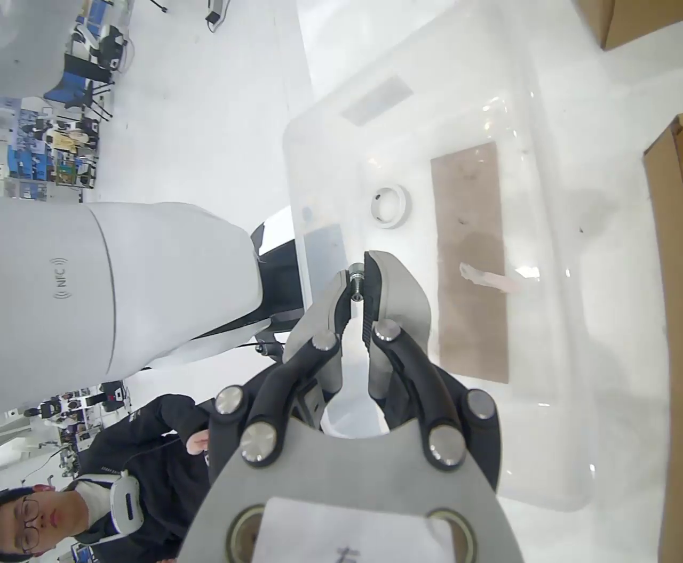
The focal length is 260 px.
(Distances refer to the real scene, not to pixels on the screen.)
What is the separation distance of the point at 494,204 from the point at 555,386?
16.3 centimetres

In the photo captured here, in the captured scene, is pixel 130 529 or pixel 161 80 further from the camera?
pixel 161 80

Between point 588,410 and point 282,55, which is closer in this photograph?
point 588,410

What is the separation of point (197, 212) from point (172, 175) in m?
2.323

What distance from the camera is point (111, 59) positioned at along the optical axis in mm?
2653

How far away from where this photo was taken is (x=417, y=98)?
22.2 cm

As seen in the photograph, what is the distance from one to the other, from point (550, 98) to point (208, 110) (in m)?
2.199

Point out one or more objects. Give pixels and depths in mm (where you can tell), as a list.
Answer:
- small metal stud (354, 282): 122 mm
- clear tray (298, 139)

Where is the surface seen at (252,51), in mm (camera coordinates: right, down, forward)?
(-608, -1360, 1495)

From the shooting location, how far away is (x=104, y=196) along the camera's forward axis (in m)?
3.078

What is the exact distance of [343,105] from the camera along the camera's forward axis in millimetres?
218

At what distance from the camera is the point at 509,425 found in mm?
229

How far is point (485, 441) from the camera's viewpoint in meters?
0.063

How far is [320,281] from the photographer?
0.848 ft

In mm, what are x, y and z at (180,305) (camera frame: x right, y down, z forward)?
(-204, 42, 298)

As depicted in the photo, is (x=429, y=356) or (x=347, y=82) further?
(x=429, y=356)

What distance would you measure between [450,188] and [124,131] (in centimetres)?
390.7

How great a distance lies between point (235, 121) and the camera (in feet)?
5.250
